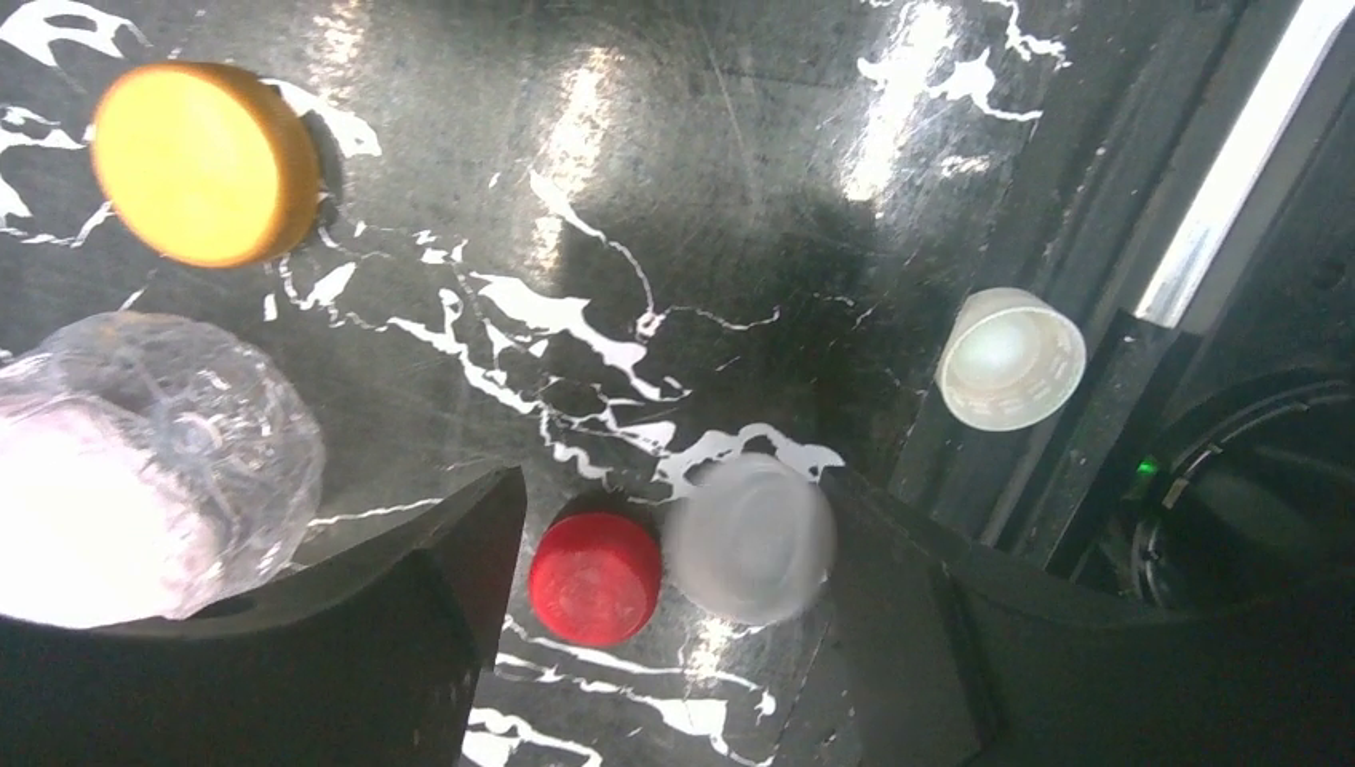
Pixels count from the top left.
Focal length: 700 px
Ranking the red cap @ (x=596, y=577) and the orange-yellow cap @ (x=206, y=160) by depth, the farther comes out as the red cap.
The real-world width of the red cap @ (x=596, y=577) is close to 30 millimetres.
From the whitish cap @ (x=748, y=539) to the white cap @ (x=1012, y=360) it is 73 millimetres.
